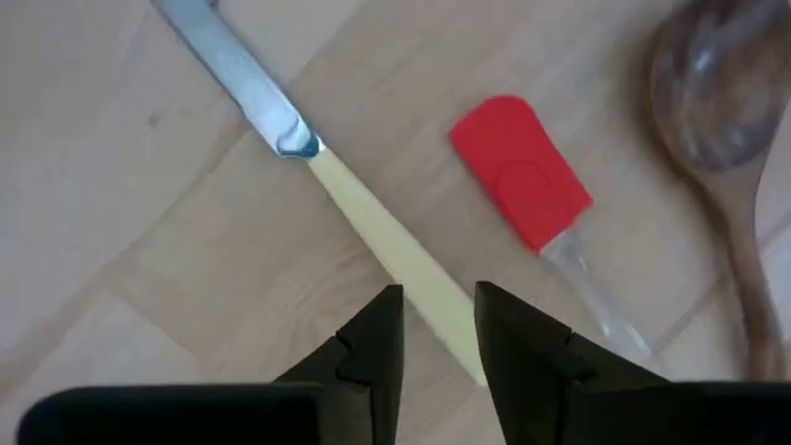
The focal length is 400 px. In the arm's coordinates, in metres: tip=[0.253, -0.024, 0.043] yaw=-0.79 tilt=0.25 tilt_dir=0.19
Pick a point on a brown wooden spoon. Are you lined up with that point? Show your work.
Brown wooden spoon: at (716, 111)
Spot straight below the gripper: (407, 257)
Offset right in the picture ~ 0.110 m
Offset up in the picture ~ 0.054 m
Picture right, in the arm's axes = (cos(yaw), sin(yaw)) = (cos(-0.79), sin(-0.79)) = (0.704, -0.710)
Picture up, in the arm's axes = (-sin(yaw), cos(yaw)) = (0.710, 0.704)
Move = offset right * picture right + offset up * picture up = 0.110 * (0.704, -0.710) + 0.054 * (0.710, 0.704) = (0.116, -0.040) m
Target = tip + move = (0.253, -0.024) + (0.116, -0.040) = (0.369, -0.064) m
Distance to move = sqrt(0.116**2 + (-0.040)**2) = 0.123 m
Lined up (within 0.02 m)? 0.123 >= 0.02, so no
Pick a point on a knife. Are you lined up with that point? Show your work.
Knife: at (370, 223)
Spot straight below the gripper: (407, 257)
Offset right in the picture ~ -0.016 m
Offset up in the picture ~ 0.014 m
Picture right, in the arm's axes = (cos(yaw), sin(yaw)) = (cos(-0.79), sin(-0.79)) = (0.704, -0.710)
Picture up, in the arm's axes = (-sin(yaw), cos(yaw)) = (0.710, 0.704)
Move = offset right * picture right + offset up * picture up = -0.016 * (0.704, -0.710) + 0.014 * (0.710, 0.704) = (-0.001, 0.021) m
Target = tip + move = (0.253, -0.024) + (-0.001, 0.021) = (0.252, -0.003) m
Distance to move = sqrt((-0.001)**2 + 0.021**2) = 0.021 m
Lined up (within 0.02 m)? 0.021 >= 0.02, so no
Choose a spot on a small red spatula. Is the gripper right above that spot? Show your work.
Small red spatula: at (519, 186)
Spot straight below the gripper: (407, 257)
Offset right in the picture ~ 0.042 m
Offset up in the picture ~ 0.028 m
Picture right, in the arm's axes = (cos(yaw), sin(yaw)) = (cos(-0.79), sin(-0.79)) = (0.704, -0.710)
Picture up, in the arm's axes = (-sin(yaw), cos(yaw)) = (0.710, 0.704)
Move = offset right * picture right + offset up * picture up = 0.042 * (0.704, -0.710) + 0.028 * (0.710, 0.704) = (0.049, -0.010) m
Target = tip + move = (0.253, -0.024) + (0.049, -0.010) = (0.302, -0.034) m
Distance to move = sqrt(0.049**2 + (-0.010)**2) = 0.050 m
Lined up (within 0.02 m)? 0.050 >= 0.02, so no
